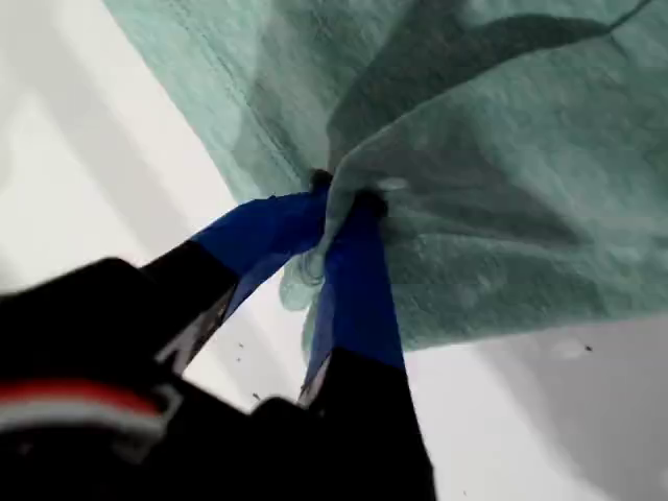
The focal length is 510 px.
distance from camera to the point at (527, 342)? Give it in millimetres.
The depth is 167 mm.
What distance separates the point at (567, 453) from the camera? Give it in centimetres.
The camera is 18.3 cm from the point at (567, 453).
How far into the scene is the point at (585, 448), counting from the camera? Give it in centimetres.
Looks like 17.8 cm.
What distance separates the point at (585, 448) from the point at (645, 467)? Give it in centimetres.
~1.8 cm
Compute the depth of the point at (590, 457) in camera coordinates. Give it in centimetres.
The camera is 17.9 cm from the point at (590, 457).
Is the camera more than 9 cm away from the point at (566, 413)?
yes
